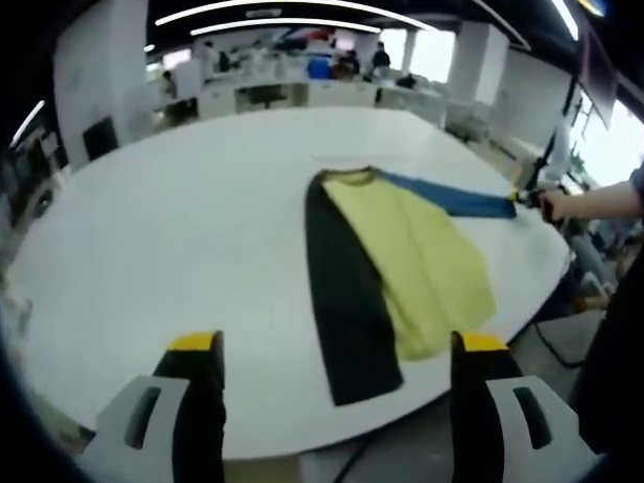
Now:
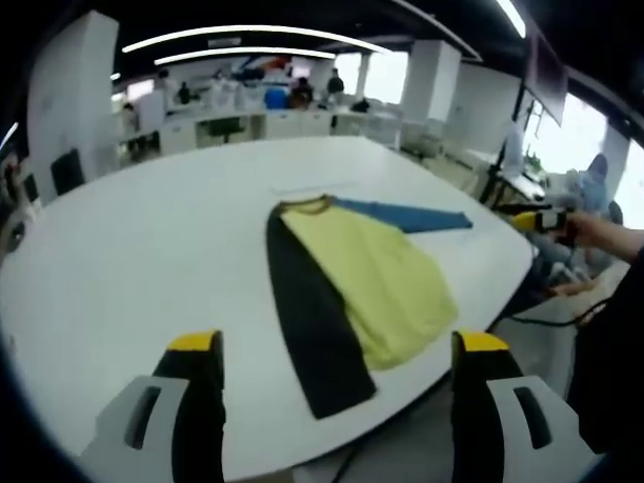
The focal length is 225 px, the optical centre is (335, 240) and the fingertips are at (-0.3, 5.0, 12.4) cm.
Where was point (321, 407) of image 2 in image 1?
[343, 394]
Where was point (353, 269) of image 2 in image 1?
[393, 248]
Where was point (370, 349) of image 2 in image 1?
[403, 337]
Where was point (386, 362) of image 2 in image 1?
[418, 353]
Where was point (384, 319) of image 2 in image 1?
[421, 306]
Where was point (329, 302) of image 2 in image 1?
[367, 281]
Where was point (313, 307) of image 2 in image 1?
[348, 285]
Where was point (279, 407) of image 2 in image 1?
[300, 388]
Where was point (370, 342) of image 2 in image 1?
[404, 329]
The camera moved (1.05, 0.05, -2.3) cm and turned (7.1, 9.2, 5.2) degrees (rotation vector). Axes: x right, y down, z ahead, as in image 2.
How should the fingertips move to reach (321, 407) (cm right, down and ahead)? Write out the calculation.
Same point in image 1: (343, 394)
Lens distortion: too large to triangulate
Depth by eye ≈ 21.5 cm
Right of the camera ≈ -1.7 cm
Down from the camera ≈ 20.2 cm
Offset = (right, down, depth) - fingertips = (-1.7, 20.2, 21.5) - (-0.3, 5.0, 12.4) = (-1.4, 15.2, 9.1) cm
Would the fingertips close on that exact spot? no
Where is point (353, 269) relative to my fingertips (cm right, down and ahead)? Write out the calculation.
Same point in image 1: (393, 248)
Lens distortion: small
With the camera's turn undone = (393, 248) rotated by (-7.1, -9.2, -5.2) degrees = (358, 272)
Disparity in x = 358 - 353 = 5 px, too small to triangulate
Depth by eye ≈ 39.2 cm
Right of the camera ≈ 3.1 cm
Down from the camera ≈ 5.2 cm
Offset = (right, down, depth) - fingertips = (3.1, 5.2, 39.2) - (-0.3, 5.0, 12.4) = (3.4, 0.2, 26.8) cm
Would the fingertips close on that exact spot? no
